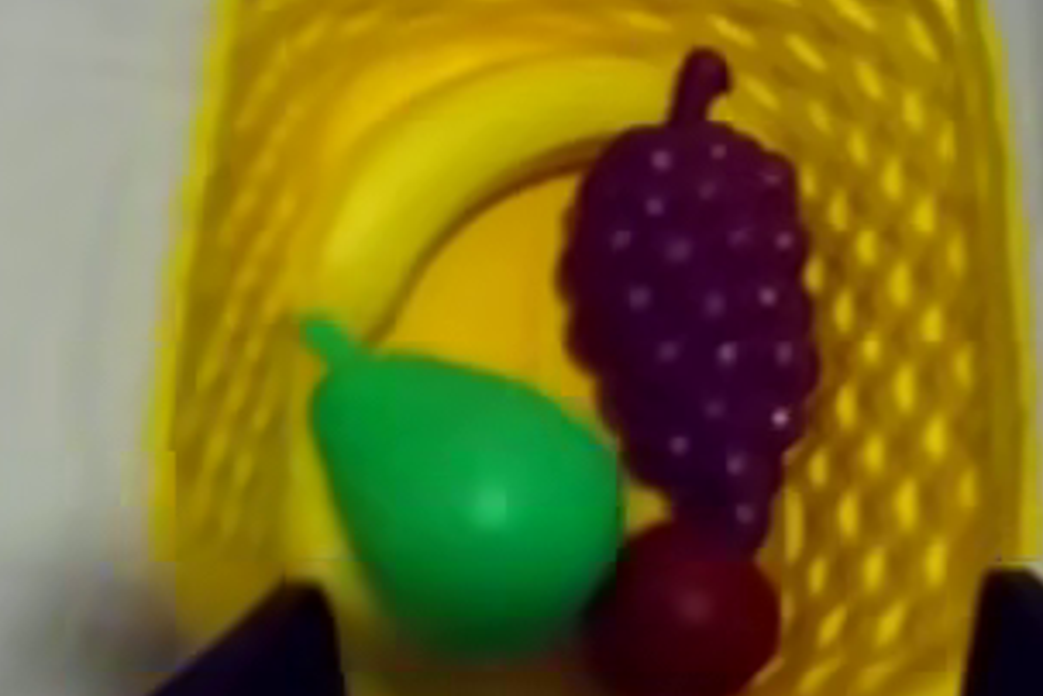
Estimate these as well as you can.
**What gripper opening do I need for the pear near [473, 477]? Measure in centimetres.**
6.2 cm or so.

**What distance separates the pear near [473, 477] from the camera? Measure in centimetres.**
25.8 cm or so.

